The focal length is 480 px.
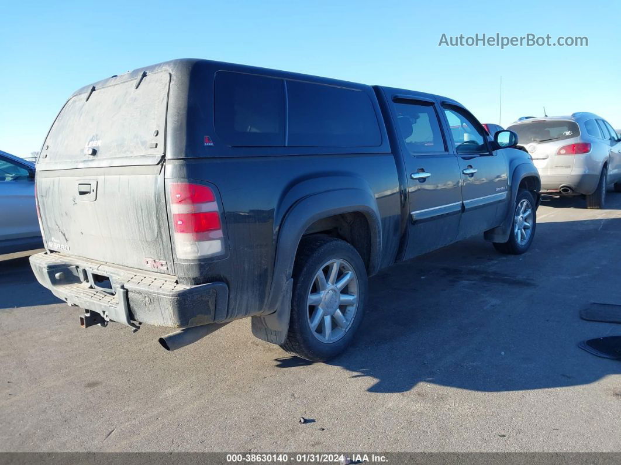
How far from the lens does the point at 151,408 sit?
3.04 m

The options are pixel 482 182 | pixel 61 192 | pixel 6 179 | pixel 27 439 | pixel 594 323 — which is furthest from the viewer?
pixel 6 179

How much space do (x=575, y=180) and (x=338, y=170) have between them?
25.1 feet

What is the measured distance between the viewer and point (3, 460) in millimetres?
2576

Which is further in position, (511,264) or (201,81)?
(511,264)

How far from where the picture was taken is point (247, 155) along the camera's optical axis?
9.55 ft

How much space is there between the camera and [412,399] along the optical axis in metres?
3.05

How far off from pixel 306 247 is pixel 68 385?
193 centimetres

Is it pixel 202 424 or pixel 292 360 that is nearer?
pixel 202 424

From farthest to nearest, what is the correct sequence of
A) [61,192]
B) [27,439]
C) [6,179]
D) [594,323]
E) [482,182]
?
1. [6,179]
2. [482,182]
3. [594,323]
4. [61,192]
5. [27,439]

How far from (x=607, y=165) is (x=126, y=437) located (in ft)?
34.5

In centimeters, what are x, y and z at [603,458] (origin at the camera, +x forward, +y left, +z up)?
(243, -148, -114)

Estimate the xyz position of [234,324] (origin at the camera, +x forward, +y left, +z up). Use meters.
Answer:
(4.41, 0.70, -0.85)

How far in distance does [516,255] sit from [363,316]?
3600 mm

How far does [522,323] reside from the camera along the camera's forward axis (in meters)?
4.16

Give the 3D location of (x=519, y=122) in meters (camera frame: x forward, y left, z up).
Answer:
(10.15, -4.41, 2.32)

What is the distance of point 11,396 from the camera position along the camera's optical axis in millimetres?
3252

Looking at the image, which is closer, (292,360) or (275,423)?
(275,423)

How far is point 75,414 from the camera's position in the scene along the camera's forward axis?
9.83 feet

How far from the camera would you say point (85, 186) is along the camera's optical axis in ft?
10.6

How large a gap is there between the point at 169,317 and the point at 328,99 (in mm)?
2058

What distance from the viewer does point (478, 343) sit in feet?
12.5

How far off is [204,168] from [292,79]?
115cm
